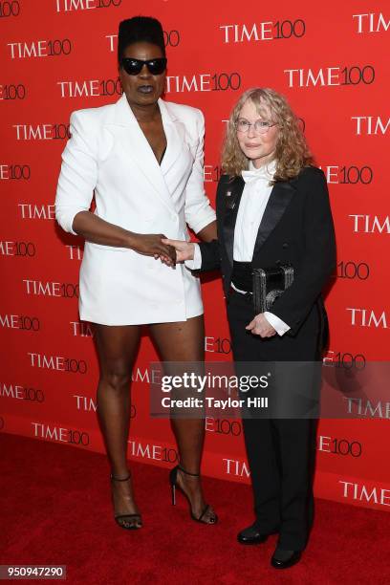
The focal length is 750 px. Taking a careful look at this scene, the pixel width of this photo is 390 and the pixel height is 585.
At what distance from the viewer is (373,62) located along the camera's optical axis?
268 centimetres

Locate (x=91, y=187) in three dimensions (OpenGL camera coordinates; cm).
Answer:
(-37, 37, -267)

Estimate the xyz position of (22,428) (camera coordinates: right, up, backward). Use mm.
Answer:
(-897, -708, -3879)

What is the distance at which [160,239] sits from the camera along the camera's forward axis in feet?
8.73

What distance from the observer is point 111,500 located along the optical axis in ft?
10.3

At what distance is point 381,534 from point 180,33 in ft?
6.97

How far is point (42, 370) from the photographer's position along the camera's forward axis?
3764mm

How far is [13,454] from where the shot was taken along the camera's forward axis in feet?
12.0

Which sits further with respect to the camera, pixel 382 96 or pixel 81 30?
pixel 81 30

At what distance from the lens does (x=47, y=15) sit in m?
3.29

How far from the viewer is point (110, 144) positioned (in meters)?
2.62

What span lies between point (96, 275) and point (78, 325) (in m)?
0.92

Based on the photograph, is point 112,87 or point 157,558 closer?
point 157,558

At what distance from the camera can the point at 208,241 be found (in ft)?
9.57

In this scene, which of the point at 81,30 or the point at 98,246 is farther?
the point at 81,30

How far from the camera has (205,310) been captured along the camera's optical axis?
3.29 metres

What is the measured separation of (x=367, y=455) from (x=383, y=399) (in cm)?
26

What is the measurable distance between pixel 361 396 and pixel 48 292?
5.17 ft

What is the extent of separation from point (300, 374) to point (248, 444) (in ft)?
1.26

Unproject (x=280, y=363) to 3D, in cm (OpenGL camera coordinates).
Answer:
(28, -24, -247)

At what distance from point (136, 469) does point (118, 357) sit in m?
0.87
